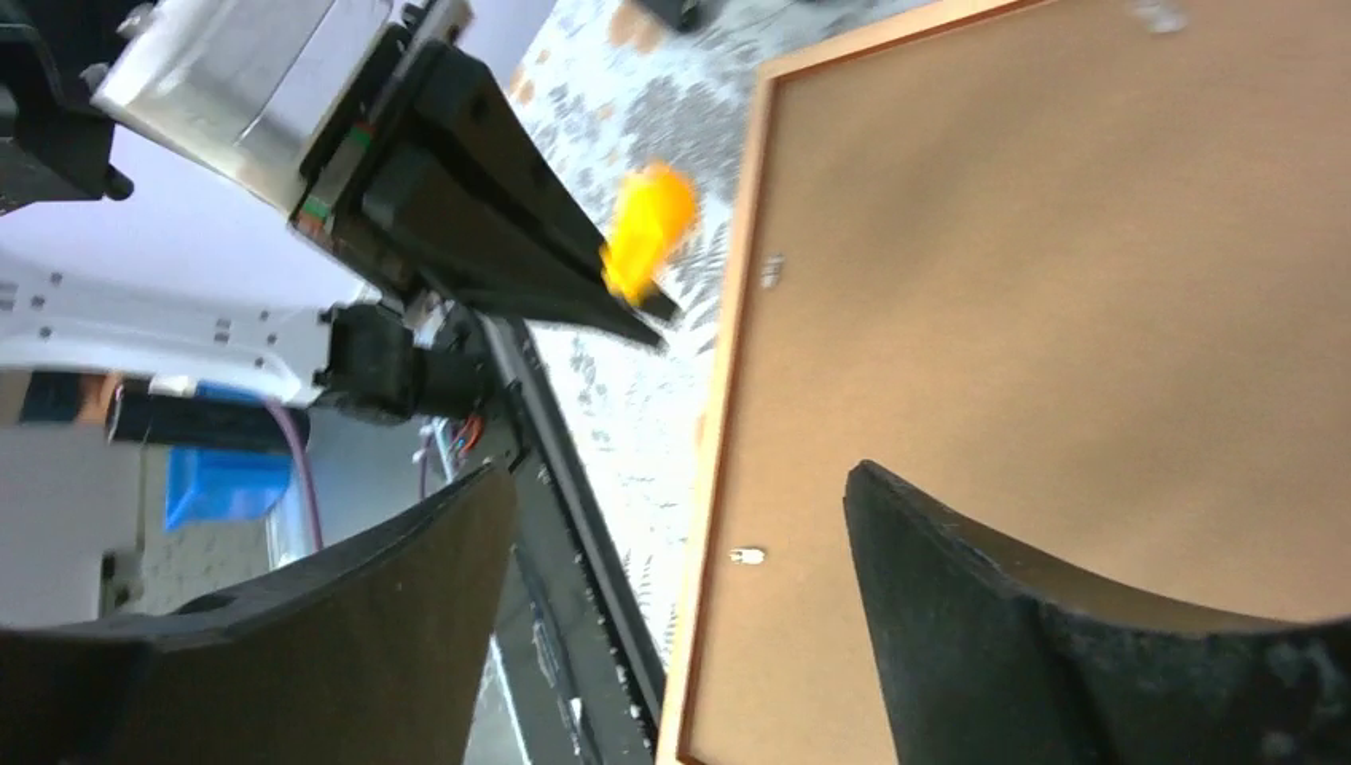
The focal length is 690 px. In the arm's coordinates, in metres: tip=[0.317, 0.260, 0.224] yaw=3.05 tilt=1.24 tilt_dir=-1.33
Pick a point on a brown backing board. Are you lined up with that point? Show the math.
Brown backing board: pixel (1044, 198)
Going straight down, the gripper lands at: (1013, 513)
Error right in the image ≈ 0.028 m
Error up in the image ≈ 0.138 m
Image right, in the arm's axes = (cos(yaw), sin(yaw)) = (cos(3.05), sin(3.05)) = (-0.996, 0.091)
Image up, in the arm's axes = (-sin(yaw), cos(yaw)) = (-0.091, -0.996)
Move = error right × image right + error up × image up = 0.028 × (-0.996, 0.091) + 0.138 × (-0.091, -0.996) = (-0.040, -0.135) m
Goal = tip + move = (0.317, 0.260) + (-0.040, -0.135) = (0.277, 0.125) m
Length of the move = √((-0.040)² + (-0.135)²) = 0.141 m
Lined up (within 0.02 m)? 0.141 ≥ 0.02, so no
